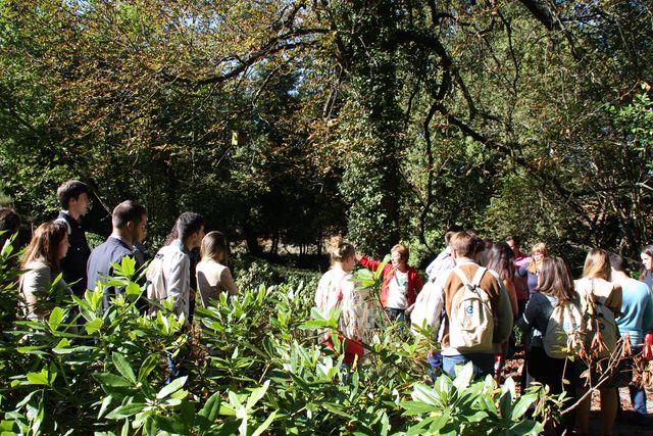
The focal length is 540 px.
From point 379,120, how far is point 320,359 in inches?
327

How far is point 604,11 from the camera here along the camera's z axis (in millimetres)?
9414

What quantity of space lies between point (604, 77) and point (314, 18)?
17.4 ft

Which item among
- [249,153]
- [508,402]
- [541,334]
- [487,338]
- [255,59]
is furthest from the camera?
[249,153]

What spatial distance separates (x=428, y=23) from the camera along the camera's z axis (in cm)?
1221

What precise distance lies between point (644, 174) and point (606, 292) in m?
7.24

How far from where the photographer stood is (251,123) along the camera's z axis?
1344 centimetres

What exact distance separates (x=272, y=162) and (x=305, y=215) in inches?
458

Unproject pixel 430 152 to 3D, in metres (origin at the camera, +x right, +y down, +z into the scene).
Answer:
(2.01, -1.27, 10.50)

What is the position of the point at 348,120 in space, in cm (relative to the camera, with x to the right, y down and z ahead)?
(41, -179, 998)

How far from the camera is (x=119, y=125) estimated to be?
33.1ft

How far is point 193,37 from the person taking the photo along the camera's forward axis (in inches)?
393

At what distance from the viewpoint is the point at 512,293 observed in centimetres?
518

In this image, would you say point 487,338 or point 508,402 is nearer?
point 508,402

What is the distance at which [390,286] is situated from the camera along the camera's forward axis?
6.64 metres

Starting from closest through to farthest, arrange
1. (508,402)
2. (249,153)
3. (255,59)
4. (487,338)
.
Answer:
(508,402)
(487,338)
(255,59)
(249,153)

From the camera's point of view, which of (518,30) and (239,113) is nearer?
(239,113)

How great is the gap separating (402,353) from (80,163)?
47.9 feet

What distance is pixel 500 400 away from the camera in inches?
61.2

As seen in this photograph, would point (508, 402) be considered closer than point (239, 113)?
Yes

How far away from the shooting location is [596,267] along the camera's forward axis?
4.43 m

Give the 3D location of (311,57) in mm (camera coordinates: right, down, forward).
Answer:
(-279, -3021, 10195)

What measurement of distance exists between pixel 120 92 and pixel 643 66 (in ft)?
30.7
